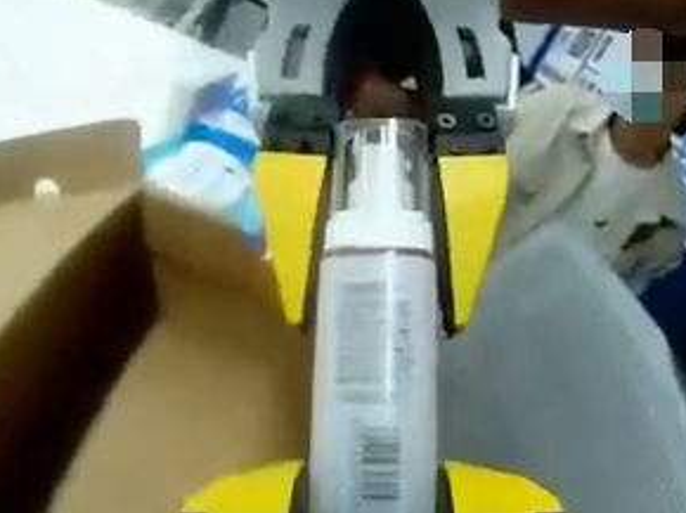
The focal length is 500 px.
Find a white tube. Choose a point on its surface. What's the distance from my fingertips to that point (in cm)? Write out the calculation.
Where the fingertips would meet: pixel (363, 439), depth ≈ 12.4 cm
White tube: pixel (372, 464), depth ≈ 9.7 cm
Ahead = object depth − fingertip depth = 9.7 − 12.4 = -2.7 cm
Right of the fingertips ≈ 0.2 cm
Down from the fingertips ≈ -0.5 cm
Total distance = √(ahead² + right² + down²) = √((-2.7)² + 0.2² + (-0.5)²) = 2.8 cm
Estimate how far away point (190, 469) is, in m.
0.225
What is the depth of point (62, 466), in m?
0.186
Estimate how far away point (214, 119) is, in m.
0.473
